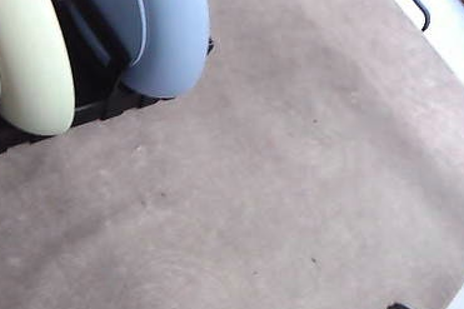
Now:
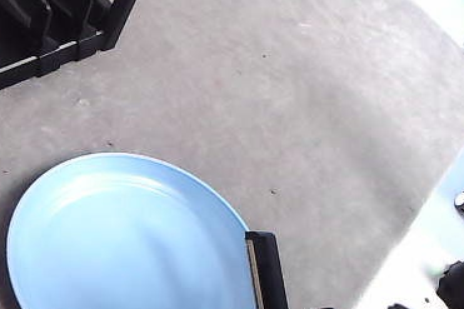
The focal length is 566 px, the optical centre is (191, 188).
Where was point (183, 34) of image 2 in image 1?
[240, 91]
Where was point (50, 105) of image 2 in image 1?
[110, 149]
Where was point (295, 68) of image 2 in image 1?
[344, 136]
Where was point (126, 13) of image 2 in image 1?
hidden
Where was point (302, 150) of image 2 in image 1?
[345, 220]
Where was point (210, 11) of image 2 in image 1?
[268, 72]
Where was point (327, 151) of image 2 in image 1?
[369, 224]
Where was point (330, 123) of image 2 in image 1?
[374, 195]
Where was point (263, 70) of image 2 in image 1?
[313, 135]
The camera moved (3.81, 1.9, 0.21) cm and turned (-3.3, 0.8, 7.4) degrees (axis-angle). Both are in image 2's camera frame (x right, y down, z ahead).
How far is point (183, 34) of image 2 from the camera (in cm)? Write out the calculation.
In image 1: (240, 91)
Lens distortion: small
With the camera's turn undone = (240, 91) rotated by (3.3, -0.8, -7.4) degrees = (217, 52)
Parallax in x = 217 − 183 = 34 px
Pixels from centre = 217 − 191 = 26 px
Depth = (focal length × move right − pixels from centre × move ahead) ÷ parallax = (566 × 3.81 − 26 × 0.21) ÷ 34 = (2156.46 − 5.46) ÷ 34 = 2151 ÷ 34 = 63.3 cm
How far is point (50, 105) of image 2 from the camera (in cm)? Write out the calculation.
In image 1: (110, 149)
Lens distortion: small
With the camera's turn undone = (110, 149) rotated by (3.3, -0.8, -7.4) degrees = (95, 127)
Parallax in x = 95 − 50 = 45 px
Pixels from centre = 95 − 191 = -96 px
Depth = (focal length × move right − pixels from centre × move ahead) ÷ parallax = (566 × 3.81 − (-96) × 0.21) ÷ 45 = (2156.46 − (-20.16)) ÷ 45 = 2176.62 ÷ 45 = 48.4 cm
